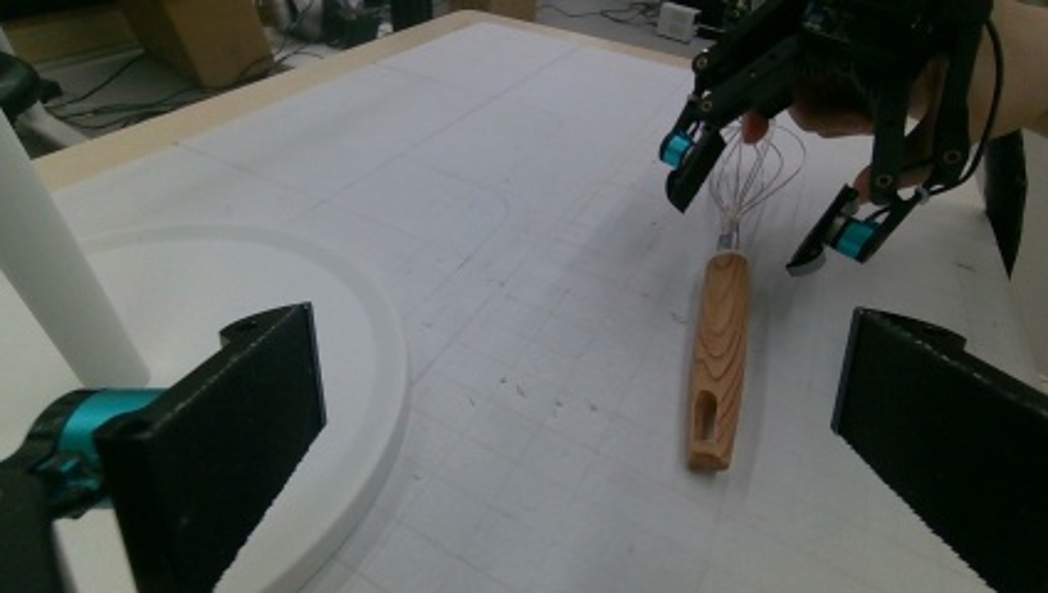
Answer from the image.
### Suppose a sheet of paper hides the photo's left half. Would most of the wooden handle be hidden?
no

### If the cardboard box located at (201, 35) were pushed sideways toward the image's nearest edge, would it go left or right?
left

